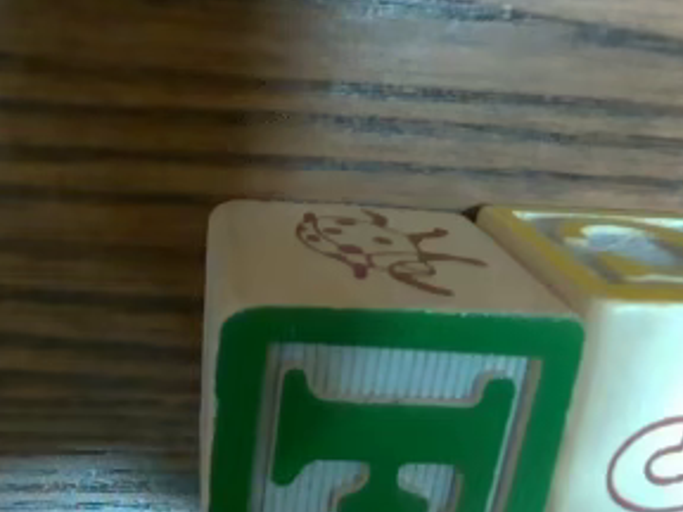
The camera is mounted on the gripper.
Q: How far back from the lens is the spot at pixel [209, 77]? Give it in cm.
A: 8.0
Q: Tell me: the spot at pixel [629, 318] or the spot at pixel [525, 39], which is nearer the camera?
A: spot at pixel [629, 318]
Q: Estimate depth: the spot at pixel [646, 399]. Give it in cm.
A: 6.6
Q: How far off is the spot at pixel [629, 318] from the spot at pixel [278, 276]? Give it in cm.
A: 2.9
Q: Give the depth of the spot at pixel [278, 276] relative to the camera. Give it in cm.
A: 6.4
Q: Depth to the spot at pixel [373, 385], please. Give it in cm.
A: 6.0
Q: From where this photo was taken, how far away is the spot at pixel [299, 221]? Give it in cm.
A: 7.9
